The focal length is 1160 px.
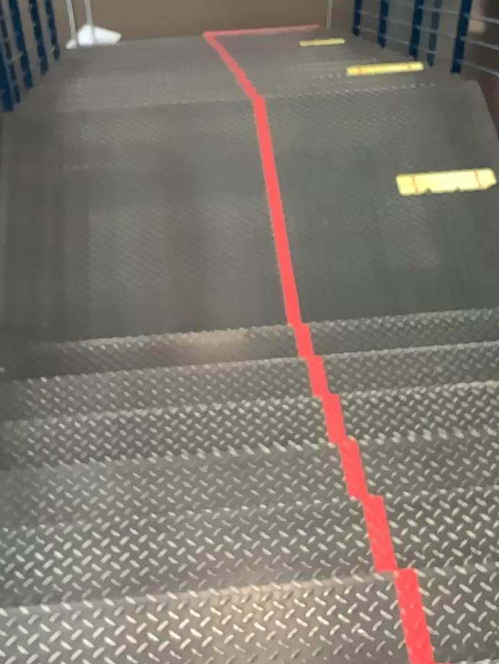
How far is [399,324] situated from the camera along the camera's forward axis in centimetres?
414

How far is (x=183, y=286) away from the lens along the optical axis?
444 centimetres

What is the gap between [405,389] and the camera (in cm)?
361

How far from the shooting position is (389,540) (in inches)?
107

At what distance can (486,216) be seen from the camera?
4.76 metres

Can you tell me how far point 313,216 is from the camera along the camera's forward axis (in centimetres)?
470

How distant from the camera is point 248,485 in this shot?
2.97 m

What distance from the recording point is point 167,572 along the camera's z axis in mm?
2618

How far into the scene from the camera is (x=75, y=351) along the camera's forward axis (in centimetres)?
403
